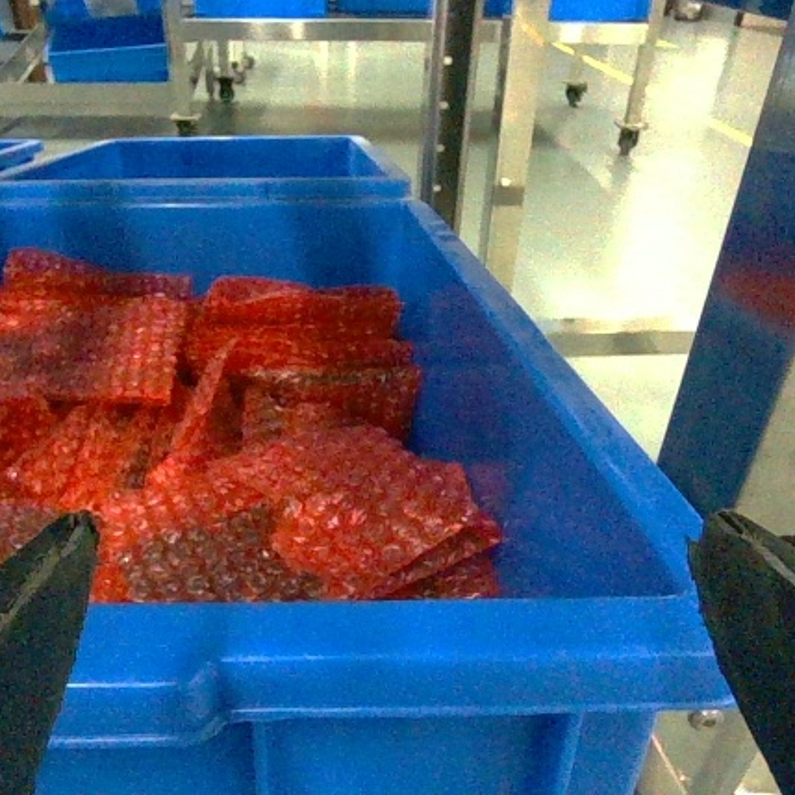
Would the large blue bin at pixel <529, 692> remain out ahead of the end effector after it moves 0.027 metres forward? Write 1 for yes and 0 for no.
0
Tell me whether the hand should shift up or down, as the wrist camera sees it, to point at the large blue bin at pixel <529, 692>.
down
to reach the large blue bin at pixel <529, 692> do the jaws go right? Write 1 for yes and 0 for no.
1
